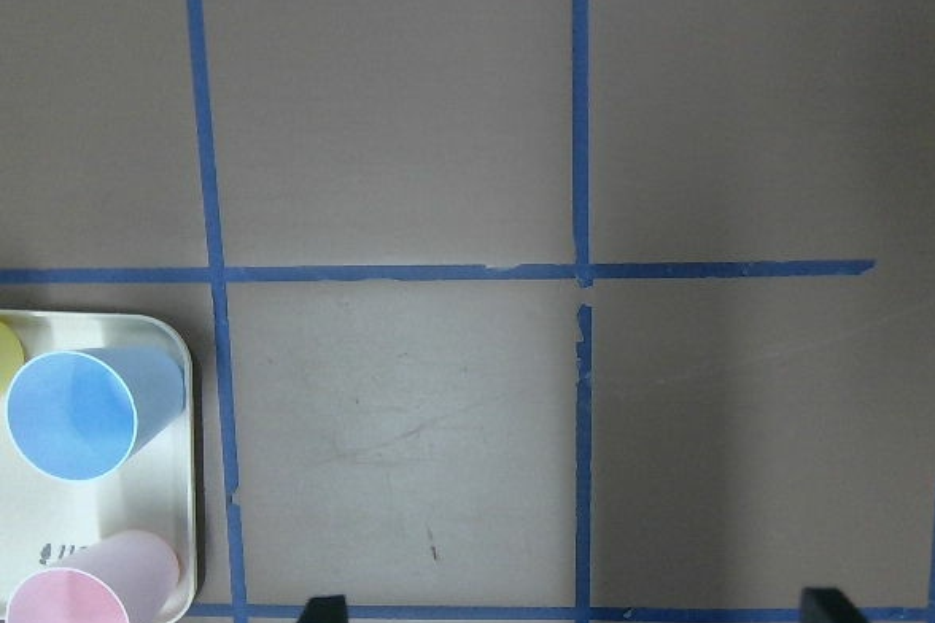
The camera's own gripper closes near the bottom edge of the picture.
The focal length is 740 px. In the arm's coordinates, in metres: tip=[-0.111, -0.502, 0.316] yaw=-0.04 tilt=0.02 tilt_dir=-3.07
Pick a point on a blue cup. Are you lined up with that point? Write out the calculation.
Blue cup: at (83, 407)
Going straight down, the gripper lands at: (546, 372)
Gap right in the picture ≈ -0.296 m
Gap up in the picture ≈ -0.015 m
Picture right, in the arm's axes = (cos(yaw), sin(yaw)) = (cos(-0.04), sin(-0.04)) = (0.999, -0.040)
Picture up, in the arm's axes = (-sin(yaw), cos(yaw)) = (0.040, 0.999)
Move = gap right · picture right + gap up · picture up = -0.296 · (0.999, -0.040) + (-0.015) · (0.040, 0.999) = (-0.296, -0.003) m
New position = tip + move = (-0.111, -0.502) + (-0.296, -0.003) = (-0.407, -0.505) m
Length of the move = √((-0.296)² + (-0.003)²) = 0.296 m
Lined up (within 0.02 m)? 0.296 ≥ 0.02, so no
